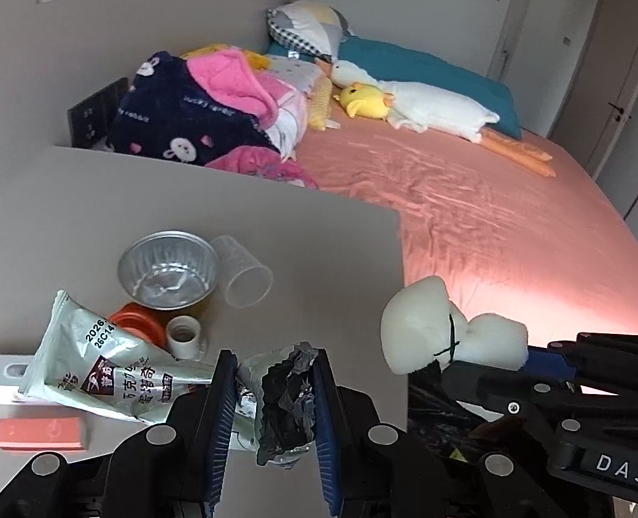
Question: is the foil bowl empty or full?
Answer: it's empty

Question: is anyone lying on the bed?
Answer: no, nobody's on it

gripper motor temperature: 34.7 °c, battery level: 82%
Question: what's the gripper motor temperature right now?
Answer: the gripper motor is at 34.7 °c.

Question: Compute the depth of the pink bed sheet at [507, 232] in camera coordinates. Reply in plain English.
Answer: The pink bed sheet at [507, 232] sits about 1064 mm away.

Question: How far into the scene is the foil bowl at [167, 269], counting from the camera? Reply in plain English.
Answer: Its depth is about 314 mm.

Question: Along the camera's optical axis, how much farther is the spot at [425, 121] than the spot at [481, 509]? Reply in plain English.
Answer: The gap is 1429 mm.

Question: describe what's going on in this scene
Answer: a black gripper is working over a pale grey table, with a crumpled dark and silvery piece of wrapper between its jaws. a foil bowl, a clear plastic cup, a printed packet and a few small items sit on the table. behind it is a bed with a pink sheet, plush toys, pillows and a pile of blankets or clothes.

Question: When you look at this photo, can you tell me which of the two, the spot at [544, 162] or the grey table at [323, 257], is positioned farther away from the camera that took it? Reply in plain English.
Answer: The spot at [544, 162] is the farther one.

